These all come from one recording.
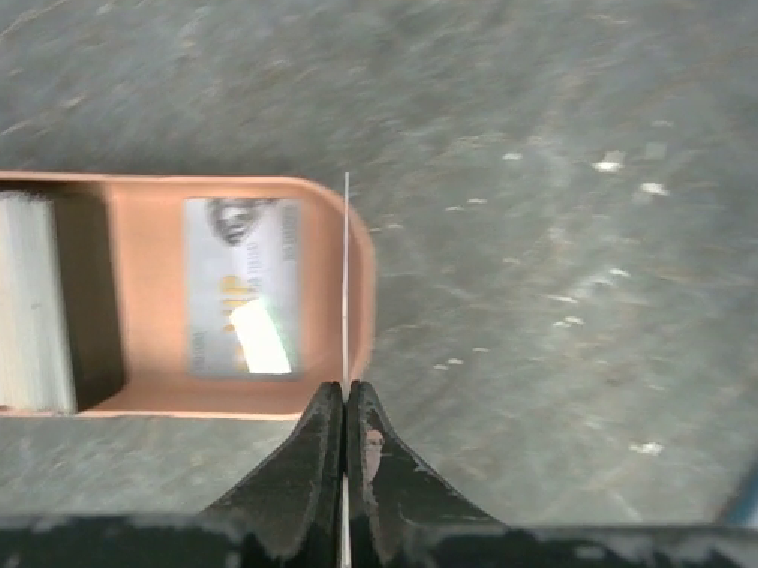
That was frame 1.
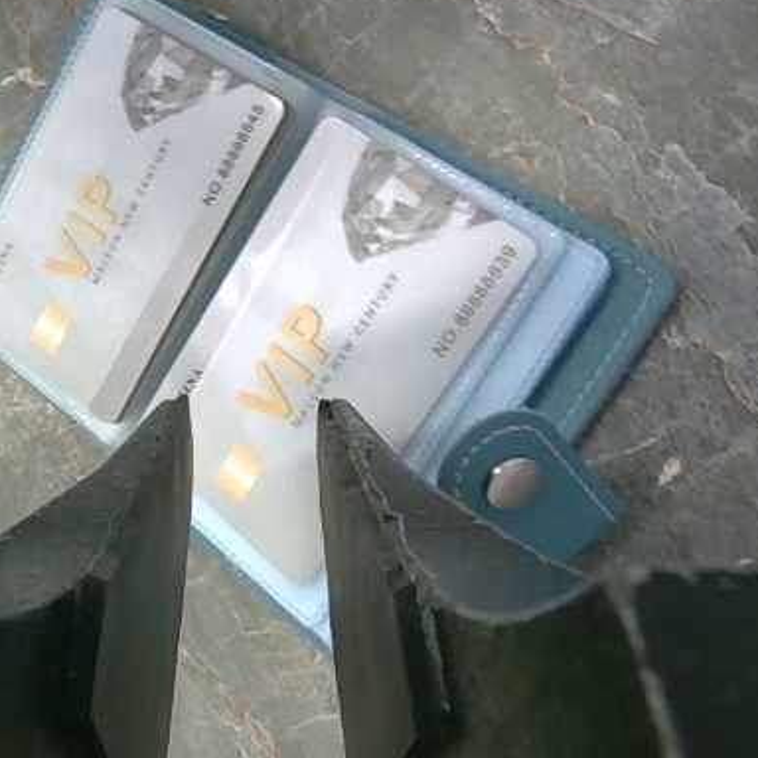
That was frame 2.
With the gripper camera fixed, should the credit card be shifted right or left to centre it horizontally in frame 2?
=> right
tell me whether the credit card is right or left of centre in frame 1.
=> left
